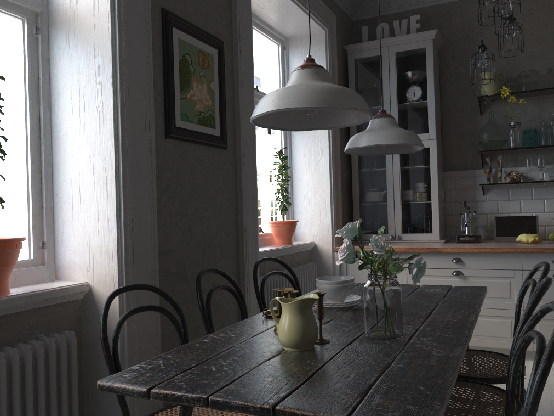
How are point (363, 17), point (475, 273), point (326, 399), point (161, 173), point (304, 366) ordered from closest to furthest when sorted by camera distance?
1. point (326, 399)
2. point (304, 366)
3. point (161, 173)
4. point (475, 273)
5. point (363, 17)

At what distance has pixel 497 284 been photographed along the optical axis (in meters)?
3.65

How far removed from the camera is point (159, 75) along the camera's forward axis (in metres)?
2.30

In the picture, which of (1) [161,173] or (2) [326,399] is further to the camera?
(1) [161,173]

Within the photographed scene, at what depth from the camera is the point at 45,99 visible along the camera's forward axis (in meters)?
2.18

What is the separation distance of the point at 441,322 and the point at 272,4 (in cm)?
281

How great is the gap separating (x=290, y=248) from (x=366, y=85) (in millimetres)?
1800

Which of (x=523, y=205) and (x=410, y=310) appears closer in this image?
(x=410, y=310)

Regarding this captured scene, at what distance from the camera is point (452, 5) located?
4591mm

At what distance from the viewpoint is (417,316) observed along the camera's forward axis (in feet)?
6.48

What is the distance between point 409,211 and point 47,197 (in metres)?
3.14

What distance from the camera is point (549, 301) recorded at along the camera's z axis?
349cm

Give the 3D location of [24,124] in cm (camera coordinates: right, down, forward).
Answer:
(-109, -36, 216)

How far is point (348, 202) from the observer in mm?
4725

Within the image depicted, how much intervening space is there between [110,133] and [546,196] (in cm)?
376

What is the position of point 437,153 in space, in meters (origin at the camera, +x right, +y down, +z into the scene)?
(1.43, -0.49, 4.28)

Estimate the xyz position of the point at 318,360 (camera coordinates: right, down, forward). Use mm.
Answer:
(123, 455, 1446)

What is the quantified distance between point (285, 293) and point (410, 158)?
2941mm

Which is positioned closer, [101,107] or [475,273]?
[101,107]

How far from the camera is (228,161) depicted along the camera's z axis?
2.80 meters

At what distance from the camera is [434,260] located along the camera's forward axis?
3.86 meters

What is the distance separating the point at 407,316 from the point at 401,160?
106 inches

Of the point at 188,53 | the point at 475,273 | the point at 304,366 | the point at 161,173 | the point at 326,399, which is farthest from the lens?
the point at 475,273
